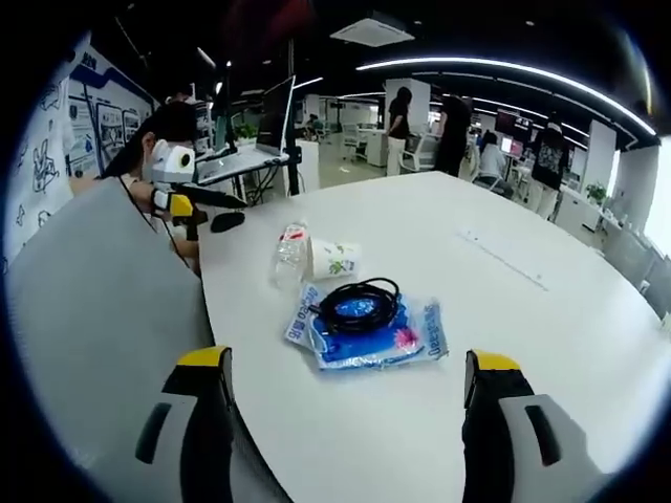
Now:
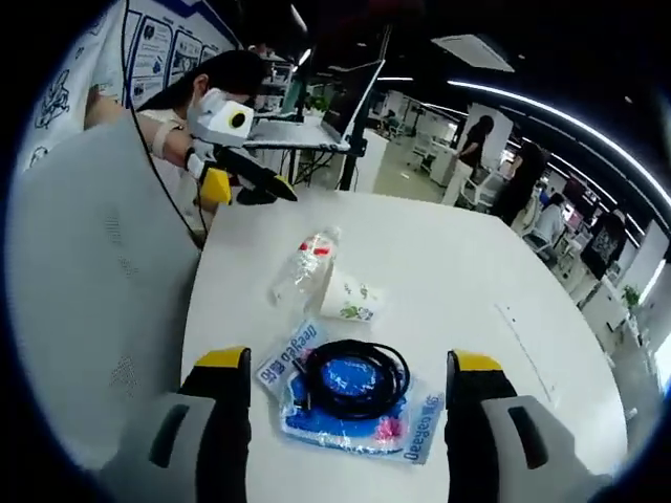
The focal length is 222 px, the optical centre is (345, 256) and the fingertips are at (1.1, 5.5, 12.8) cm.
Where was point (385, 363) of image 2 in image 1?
[380, 292]
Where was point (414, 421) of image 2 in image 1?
[423, 327]
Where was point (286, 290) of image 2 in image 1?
[281, 271]
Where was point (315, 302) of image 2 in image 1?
[307, 274]
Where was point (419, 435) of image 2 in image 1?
[432, 333]
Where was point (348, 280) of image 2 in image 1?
[326, 244]
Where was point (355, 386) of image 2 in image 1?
[365, 310]
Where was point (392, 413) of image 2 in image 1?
[401, 324]
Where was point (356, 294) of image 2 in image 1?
[335, 251]
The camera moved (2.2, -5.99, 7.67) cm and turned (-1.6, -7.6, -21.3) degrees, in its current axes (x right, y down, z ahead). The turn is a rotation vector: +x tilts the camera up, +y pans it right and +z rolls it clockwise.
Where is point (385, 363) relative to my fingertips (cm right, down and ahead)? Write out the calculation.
Match in image 1: (380, 292)
Lens distortion: too large to triangulate
Depth ~ 23.3 cm
Right of the camera ~ 4.6 cm
Down from the camera ~ 12.4 cm
From the fingertips = (right, down, depth) - fingertips = (4.6, 12.4, 23.3) - (1.1, 5.5, 12.8) = (3.5, 6.9, 10.5) cm
Between the fingers? no
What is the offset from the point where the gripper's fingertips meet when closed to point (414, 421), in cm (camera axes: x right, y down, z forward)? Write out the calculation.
Match in image 1: (423, 327)
Lens distortion: too large to triangulate
Depth ~ 19.2 cm
Right of the camera ~ 7.9 cm
Down from the camera ~ 18.9 cm
From the fingertips = (right, down, depth) - fingertips = (7.9, 18.9, 19.2) - (1.1, 5.5, 12.8) = (6.8, 13.4, 6.4) cm
Between the fingers? no
